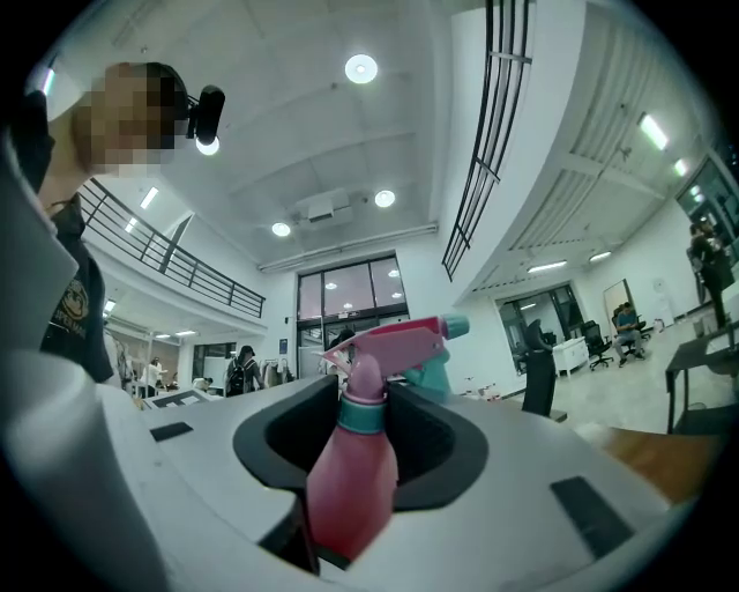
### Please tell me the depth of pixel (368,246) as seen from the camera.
~527.6cm

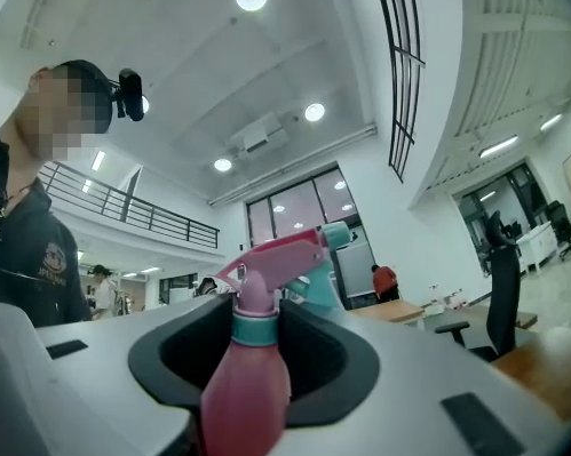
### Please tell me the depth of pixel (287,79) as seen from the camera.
~305.2cm

